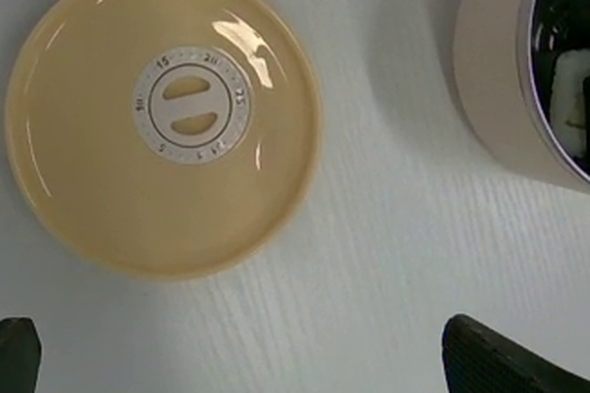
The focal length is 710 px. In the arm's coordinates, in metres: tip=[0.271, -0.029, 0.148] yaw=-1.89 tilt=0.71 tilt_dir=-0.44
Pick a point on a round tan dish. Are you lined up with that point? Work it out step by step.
Round tan dish: at (163, 118)
Going straight down, the gripper lands at: (204, 242)
Gap right in the picture ≈ -0.014 m
Gap up in the picture ≈ 0.047 m
Picture right, in the arm's axes = (cos(yaw), sin(yaw)) = (cos(-1.89), sin(-1.89)) = (-0.314, -0.949)
Picture up, in the arm's axes = (-sin(yaw), cos(yaw)) = (0.949, -0.314)
Move = gap right · picture right + gap up · picture up = -0.014 · (-0.314, -0.949) + 0.047 · (0.949, -0.314) = (0.049, -0.001) m
New position = tip + move = (0.271, -0.029) + (0.049, -0.001) = (0.320, -0.030) m
Distance to move = √(0.049² + (-0.001)²) = 0.049 m
Lined up (within 0.02 m)? 0.049 ≥ 0.02, so no
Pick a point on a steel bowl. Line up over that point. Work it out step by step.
Steel bowl: at (491, 27)
Going straight down, the gripper lands at: (204, 242)
Gap right in the picture ≈ 0.098 m
Gap up in the picture ≈ 0.077 m
Picture right, in the arm's axes = (cos(yaw), sin(yaw)) = (cos(-1.89), sin(-1.89)) = (-0.314, -0.949)
Picture up, in the arm's axes = (-sin(yaw), cos(yaw)) = (0.949, -0.314)
Move = gap right · picture right + gap up · picture up = 0.098 · (-0.314, -0.949) + 0.077 · (0.949, -0.314) = (0.042, -0.117) m
New position = tip + move = (0.271, -0.029) + (0.042, -0.117) = (0.313, -0.146) m
Distance to move = √(0.042² + (-0.117)²) = 0.124 m
Lined up before moving (within 0.02 m)? 0.124 ≥ 0.02, so no
